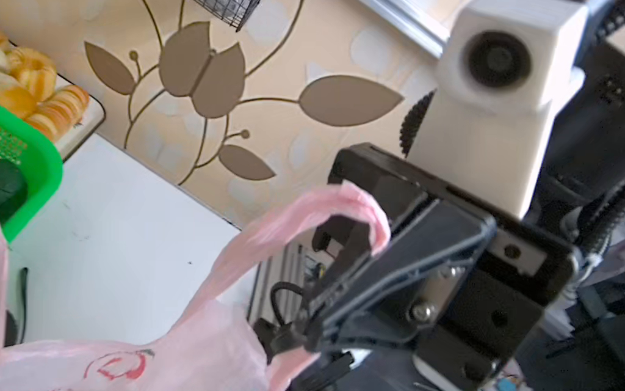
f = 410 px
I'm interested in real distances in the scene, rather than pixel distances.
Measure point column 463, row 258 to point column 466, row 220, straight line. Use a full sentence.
Measured point to point, point column 463, row 258 and point column 466, row 220 are 0.014 metres apart.

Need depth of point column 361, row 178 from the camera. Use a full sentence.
In camera coordinates, point column 361, row 178 has a depth of 0.203 metres.

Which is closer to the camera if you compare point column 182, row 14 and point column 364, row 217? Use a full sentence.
Looking at point column 182, row 14 and point column 364, row 217, the camera sits closer to point column 364, row 217.

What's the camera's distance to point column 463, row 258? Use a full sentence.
In camera coordinates, point column 463, row 258 has a depth of 0.174 metres.

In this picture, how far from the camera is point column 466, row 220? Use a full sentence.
The estimated depth of point column 466, row 220 from the camera is 0.179 metres.

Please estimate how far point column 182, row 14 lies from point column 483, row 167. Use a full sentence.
Going straight from point column 182, row 14 to point column 483, row 167 covers 0.562 metres.

